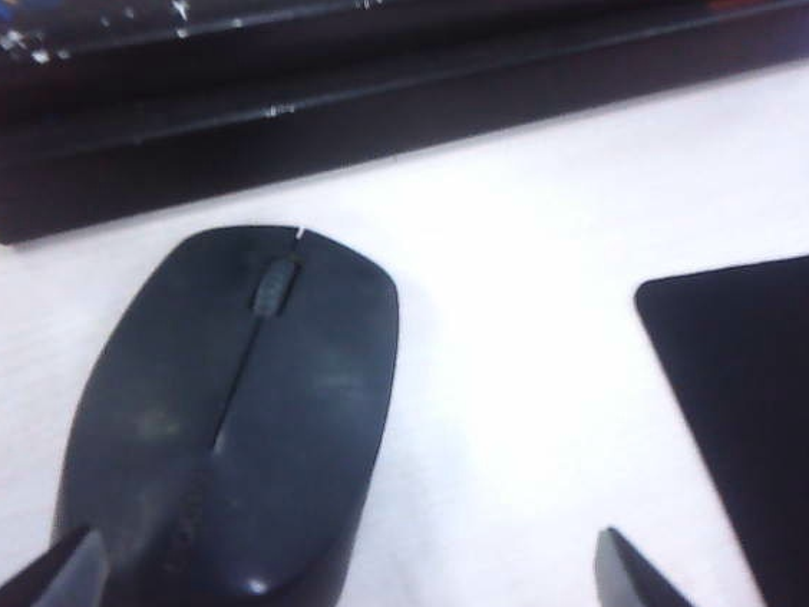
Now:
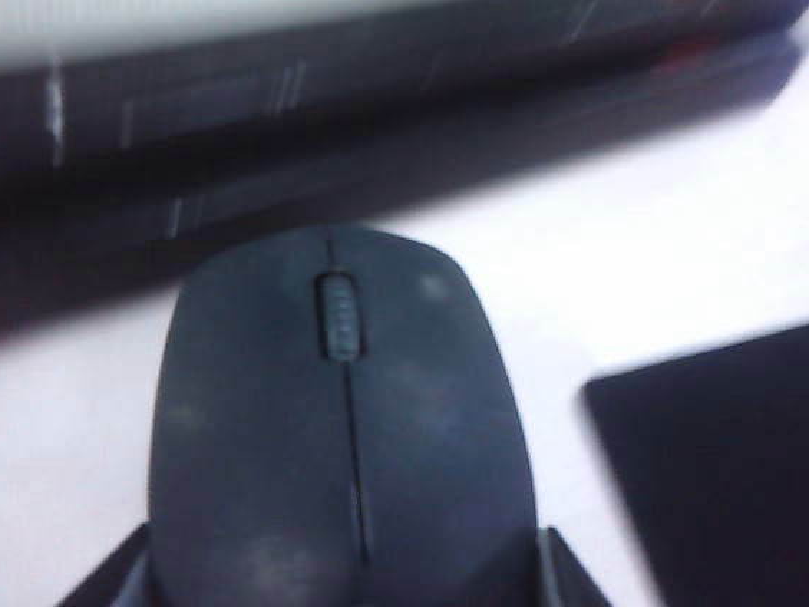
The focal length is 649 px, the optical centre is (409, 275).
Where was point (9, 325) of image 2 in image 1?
[133, 196]
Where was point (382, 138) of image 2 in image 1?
[454, 49]
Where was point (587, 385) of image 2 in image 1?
[643, 284]
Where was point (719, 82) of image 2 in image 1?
[776, 21]
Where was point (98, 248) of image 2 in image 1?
[210, 126]
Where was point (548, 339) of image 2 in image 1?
[604, 246]
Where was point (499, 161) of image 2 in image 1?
[562, 84]
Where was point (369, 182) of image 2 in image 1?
[441, 91]
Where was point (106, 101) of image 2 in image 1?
out of view
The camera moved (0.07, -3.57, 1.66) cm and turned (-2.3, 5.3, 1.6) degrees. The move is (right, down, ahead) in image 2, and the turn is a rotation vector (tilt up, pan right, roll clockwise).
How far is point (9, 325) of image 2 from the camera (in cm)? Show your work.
In image 1: (133, 196)
Lens distortion: small
Without the rotation = (133, 196) rotated by (2.3, -5.3, -1.6) degrees = (55, 174)
Disparity in y = 174 - 325 = -151 px
Pixels from centre = 174 - 275 = -101 px
Depth = (focal length * move down - pixels from centre * move ahead) / disparity = (649 * (-3.57) - (-101) * 1.66) / (-151) = (-2316.93 - (-167.66)) / (-151) = -2149.27 / (-151) = 14.2 cm
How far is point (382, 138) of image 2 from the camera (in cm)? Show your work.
In image 1: (454, 49)
Lens distortion: small
Without the rotation = (454, 49) rotated by (2.3, -5.3, -1.6) degrees = (387, 19)
Disparity in y = 19 - 138 = -119 px
Pixels from centre = 19 - 275 = -256 px
Depth = (focal length * move down - pixels from centre * move ahead) / disparity = (649 * (-3.57) - (-256) * 1.66) / (-119) = (-2316.93 - (-424.96)) / (-119) = -1891.97 / (-119) = 15.9 cm
